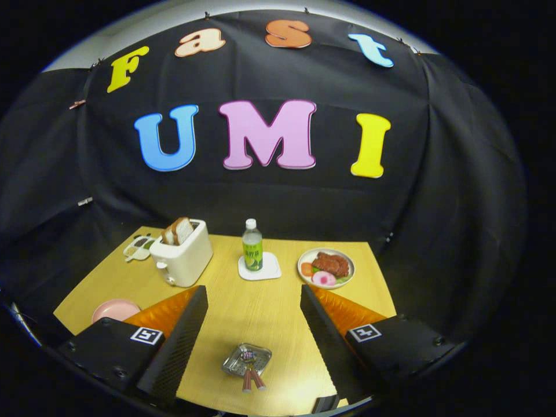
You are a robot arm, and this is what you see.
what is distance between the wooden table at pixel (280, 301) and the drink bottle at pixel (252, 245)
=> 220 mm.
what is distance between the white toaster at pixel (181, 257) and the white square coaster at pixel (267, 273)
=> 299 mm.
what is distance between the pink plate at pixel (113, 309) and the small tray at pixel (139, 248)
=> 411 mm.
what is distance between point (398, 190) and point (285, 124)
=> 654 mm.
what is distance between point (132, 188) and point (212, 110)
=> 673 mm.
what is distance between point (141, 207) and point (391, 204)
=> 1408 mm.
